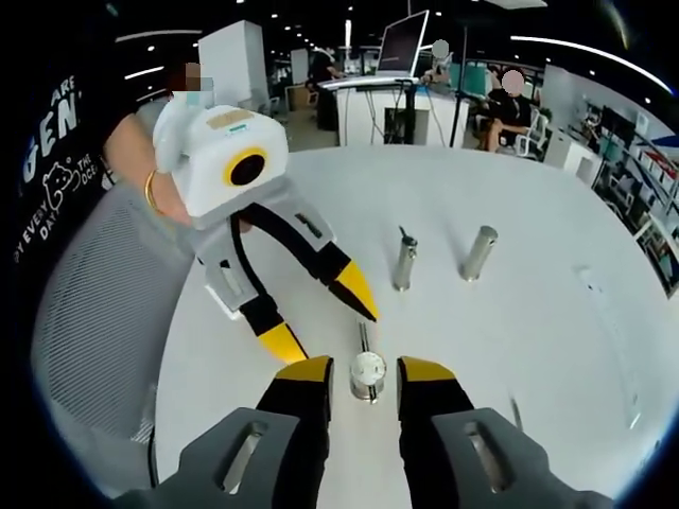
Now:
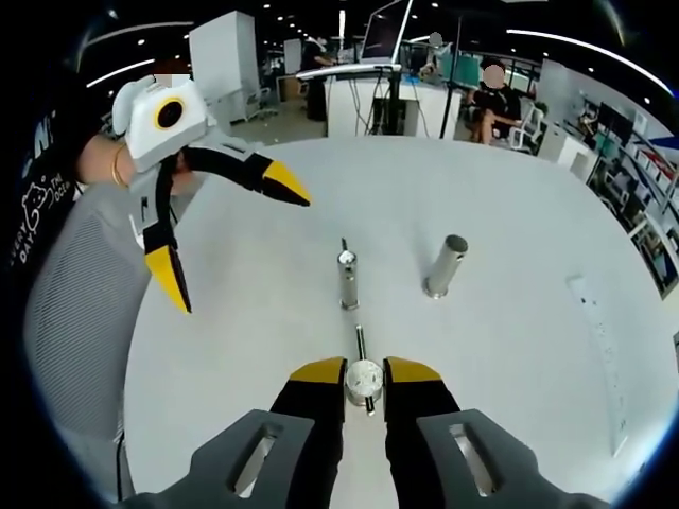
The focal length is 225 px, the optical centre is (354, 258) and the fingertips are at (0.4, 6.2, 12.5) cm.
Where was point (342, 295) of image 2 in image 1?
[395, 276]
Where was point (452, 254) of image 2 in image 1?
[485, 240]
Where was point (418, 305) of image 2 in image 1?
[456, 287]
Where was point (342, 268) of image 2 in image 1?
[404, 249]
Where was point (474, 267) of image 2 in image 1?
[498, 258]
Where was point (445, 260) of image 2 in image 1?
[478, 247]
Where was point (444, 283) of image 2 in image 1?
[476, 268]
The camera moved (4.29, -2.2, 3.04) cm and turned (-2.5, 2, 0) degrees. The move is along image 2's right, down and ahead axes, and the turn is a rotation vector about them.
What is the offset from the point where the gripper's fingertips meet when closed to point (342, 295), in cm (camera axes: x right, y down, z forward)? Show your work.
In image 1: (395, 276)
Lens distortion: small
Corrected for the turn = (395, 276) rotated by (2.5, -2, 0) degrees = (387, 266)
Disparity in x = 387 - 342 = 45 px
Pixels from centre = 387 - 354 = 33 px
Depth = (focal length * move right - pixels from centre * move ahead) / disparity = (225 * 4.29 - 33 * 3.04) / 45 = (965.25 - 100.32) / 45 = 864.93 / 45 = 19.2 cm
Right of the camera = (x - centre x) * depth / focal length = (342 - 354) * 19.2 / 225 = -1.0 cm
Down from the camera = (y - centre y) * depth / focal length = (295 - 258) * 19.2 / 225 = 3.2 cm
From the fingertips = (right, down, depth) - fingertips = (-1.0, 3.2, 19.2) - (0.4, 6.2, 12.5) = (-1.4, -3.0, 6.7) cm
Would closing now pinch that exact spot? no
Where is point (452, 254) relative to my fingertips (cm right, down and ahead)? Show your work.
In image 1: (485, 240)
Lens distortion: too large to triangulate
Estimated depth: about 15.9 cm
Right of the camera: about 7.4 cm
Down from the camera: about -0.3 cm
From the fingertips = (right, down, depth) - fingertips = (7.4, -0.3, 15.9) - (0.4, 6.2, 12.5) = (7.0, -6.5, 3.4) cm
Would closing now pinch that exact spot? no
